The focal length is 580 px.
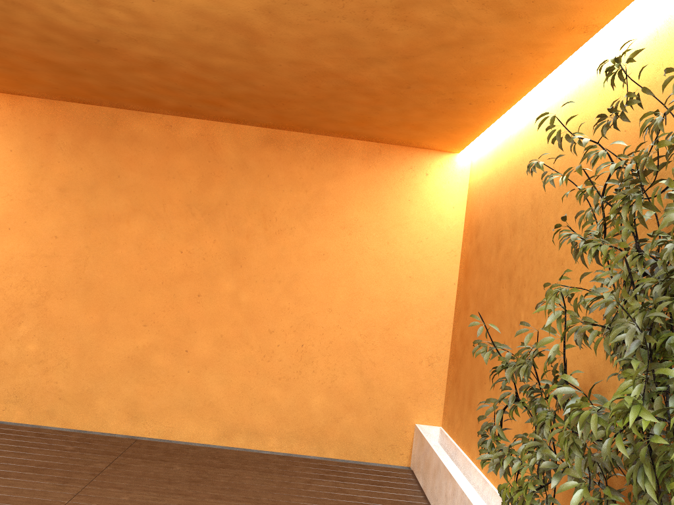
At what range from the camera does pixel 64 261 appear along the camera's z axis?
213 inches

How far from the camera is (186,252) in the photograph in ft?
17.9

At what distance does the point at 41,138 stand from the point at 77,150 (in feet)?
1.17

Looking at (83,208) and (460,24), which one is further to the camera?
(83,208)

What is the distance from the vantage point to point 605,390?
2.63m

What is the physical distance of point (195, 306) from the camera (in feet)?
17.8

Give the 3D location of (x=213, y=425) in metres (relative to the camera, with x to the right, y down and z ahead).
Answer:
(-1.14, 1.60, 5.39)

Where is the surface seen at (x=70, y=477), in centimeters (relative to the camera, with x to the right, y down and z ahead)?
(-190, 160, 417)

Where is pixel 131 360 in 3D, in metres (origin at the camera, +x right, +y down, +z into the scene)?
(-1.90, 1.00, 5.39)

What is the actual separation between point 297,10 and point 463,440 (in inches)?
137

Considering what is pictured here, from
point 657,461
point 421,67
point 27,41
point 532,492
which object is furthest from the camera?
point 27,41

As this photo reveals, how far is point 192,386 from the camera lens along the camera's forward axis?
17.7ft

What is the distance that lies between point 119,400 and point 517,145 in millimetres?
4103

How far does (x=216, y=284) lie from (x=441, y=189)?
2315 millimetres

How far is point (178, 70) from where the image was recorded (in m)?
4.22

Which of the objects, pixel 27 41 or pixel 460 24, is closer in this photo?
pixel 460 24

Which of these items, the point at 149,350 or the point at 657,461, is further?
the point at 149,350

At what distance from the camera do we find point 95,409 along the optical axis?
5.35 metres

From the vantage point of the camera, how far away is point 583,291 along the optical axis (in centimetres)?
296

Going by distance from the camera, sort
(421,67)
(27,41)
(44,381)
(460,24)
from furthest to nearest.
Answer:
(44,381), (27,41), (421,67), (460,24)

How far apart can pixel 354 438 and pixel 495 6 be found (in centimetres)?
399

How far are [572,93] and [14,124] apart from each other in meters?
4.85

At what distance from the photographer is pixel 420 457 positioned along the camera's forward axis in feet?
16.7
